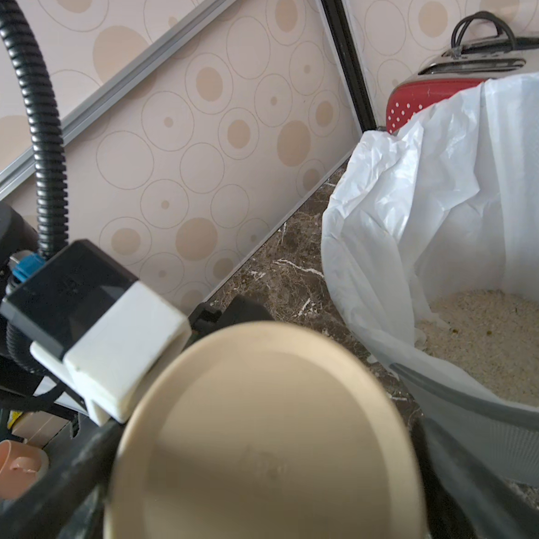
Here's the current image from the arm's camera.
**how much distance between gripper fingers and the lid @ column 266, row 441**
about 17mm

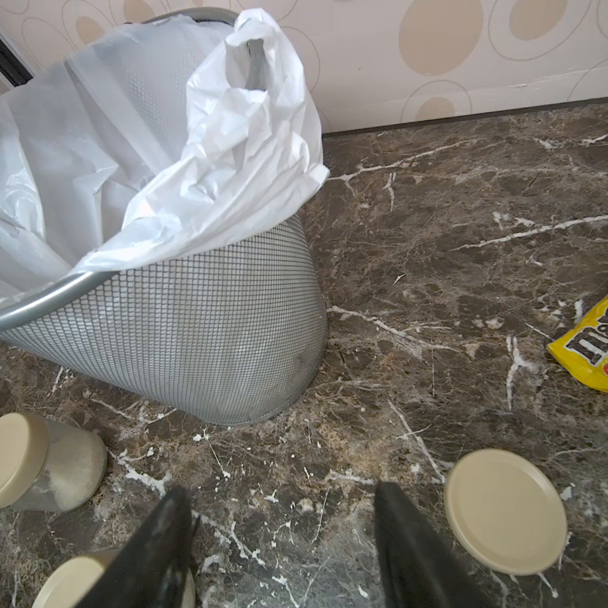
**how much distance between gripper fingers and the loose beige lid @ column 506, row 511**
about 267mm

